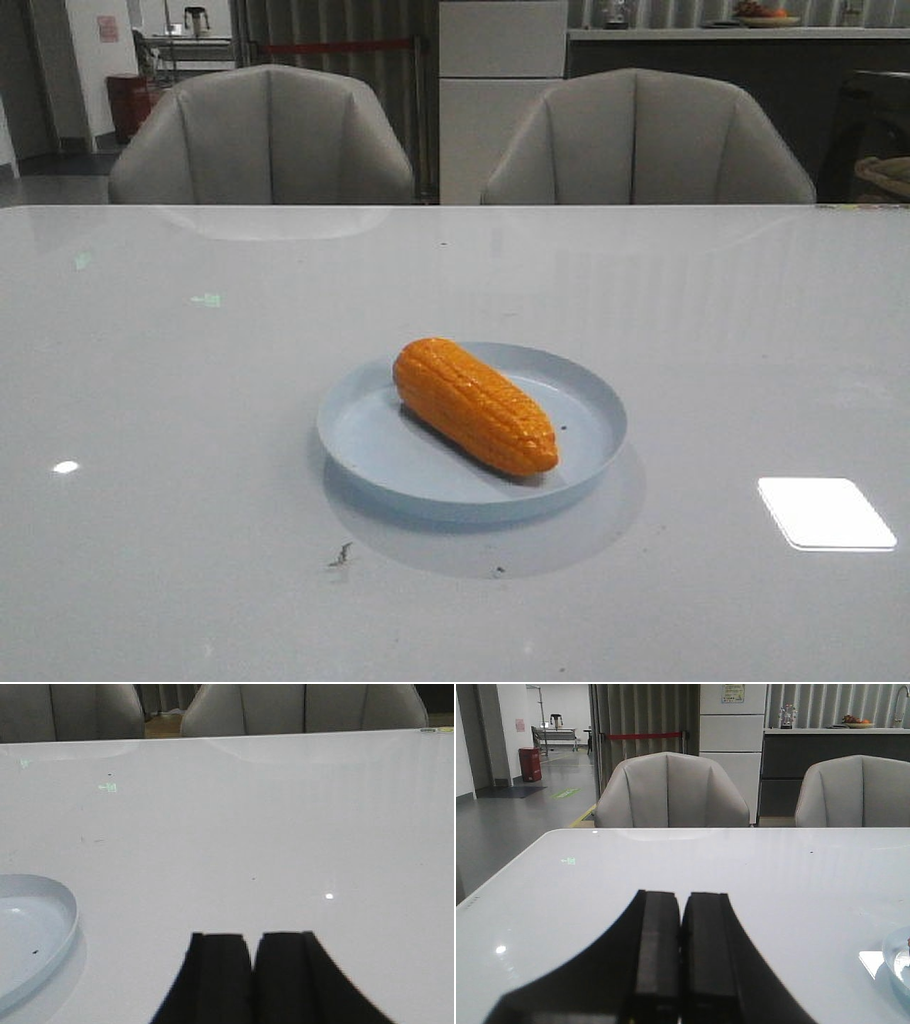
How far apart are point [136, 718] and the plate seen at [38, 932] in real space, point to point (mm)?
~748 mm
Quick one: depth of the plate seen at [38, 932] (mm)?
~420 mm
Could you check if point [118, 849] is closer to the camera than 200 mm? (yes/no)
no
From the camera, how far is point [328, 958] (mm)?
~103 mm
i need the depth for point [405, 955]
[mm]
~355 mm
Depth estimate for point [431, 889], please. [mm]
~422 mm
